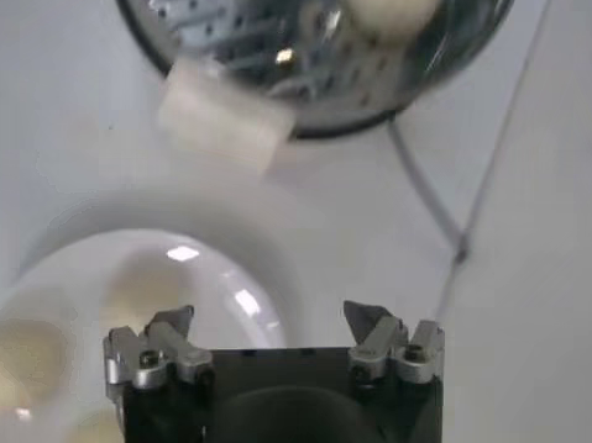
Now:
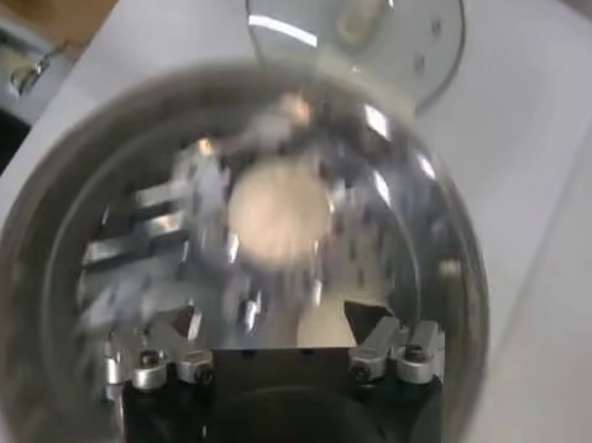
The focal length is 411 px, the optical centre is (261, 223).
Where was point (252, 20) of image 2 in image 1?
out of view
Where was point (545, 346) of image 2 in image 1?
[556, 95]
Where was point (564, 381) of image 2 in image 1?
[574, 127]
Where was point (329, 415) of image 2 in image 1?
on the gripper
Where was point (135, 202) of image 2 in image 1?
out of view
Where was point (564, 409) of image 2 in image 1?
[575, 151]
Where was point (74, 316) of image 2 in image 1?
out of view
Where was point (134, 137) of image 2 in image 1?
out of view
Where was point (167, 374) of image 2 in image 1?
on the gripper
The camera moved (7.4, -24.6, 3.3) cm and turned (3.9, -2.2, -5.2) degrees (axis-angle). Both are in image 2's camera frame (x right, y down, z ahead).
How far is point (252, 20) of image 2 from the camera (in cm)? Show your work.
Match in image 1: out of view, so can't triangulate
Depth: about 49.5 cm
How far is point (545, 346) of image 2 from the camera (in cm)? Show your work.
Match in image 1: (556, 95)
Lens distortion: small
Without the rotation = (556, 95) rotated by (-3.9, 2.2, 5.2) degrees = (585, 150)
Shift in y = 150 - 346 = -196 px
Pixels from centre = 150 - 223 = -73 px
Depth = (focal length * move down - pixels from centre * move ahead) / shift = (411 * (-24.6) - (-73) * 3.3) / (-196) = (-10110.6 - (-240.9)) / (-196) = -9869.7 / (-196) = 50.4 cm
